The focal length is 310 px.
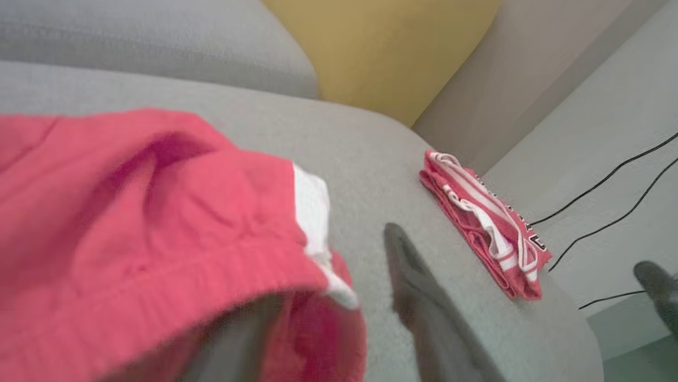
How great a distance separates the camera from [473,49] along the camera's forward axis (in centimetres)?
71.1

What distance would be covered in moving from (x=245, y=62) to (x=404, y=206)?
32.6 cm

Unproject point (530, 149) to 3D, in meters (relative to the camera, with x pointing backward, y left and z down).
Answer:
(-0.853, -0.534, -0.116)

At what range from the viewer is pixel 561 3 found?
0.615 meters

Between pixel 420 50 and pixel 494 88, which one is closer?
pixel 420 50

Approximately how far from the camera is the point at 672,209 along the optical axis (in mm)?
684

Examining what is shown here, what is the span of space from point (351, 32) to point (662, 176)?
30.98 inches

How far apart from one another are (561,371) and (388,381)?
22.7cm

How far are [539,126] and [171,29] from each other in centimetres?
87.7

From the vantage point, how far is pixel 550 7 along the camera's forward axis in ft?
2.061

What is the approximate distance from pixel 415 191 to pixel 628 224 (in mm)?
763

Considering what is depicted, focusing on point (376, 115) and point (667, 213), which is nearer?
point (376, 115)

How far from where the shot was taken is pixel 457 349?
2.41 inches

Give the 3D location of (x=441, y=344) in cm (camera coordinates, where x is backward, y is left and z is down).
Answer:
(-6.3, -2.2, 3.3)

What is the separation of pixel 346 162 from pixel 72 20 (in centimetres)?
31.5

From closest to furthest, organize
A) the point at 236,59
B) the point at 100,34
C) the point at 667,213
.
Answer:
the point at 100,34 < the point at 236,59 < the point at 667,213

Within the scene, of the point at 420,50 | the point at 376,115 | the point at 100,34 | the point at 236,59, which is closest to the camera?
the point at 100,34

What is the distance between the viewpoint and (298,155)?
25.8 cm

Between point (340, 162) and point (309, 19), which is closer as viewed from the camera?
point (340, 162)

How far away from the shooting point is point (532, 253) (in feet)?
0.999

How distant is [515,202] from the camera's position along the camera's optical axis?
88.5 centimetres

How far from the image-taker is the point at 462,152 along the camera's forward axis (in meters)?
0.772

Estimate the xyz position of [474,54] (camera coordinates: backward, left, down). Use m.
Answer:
(-0.727, -0.317, -0.319)
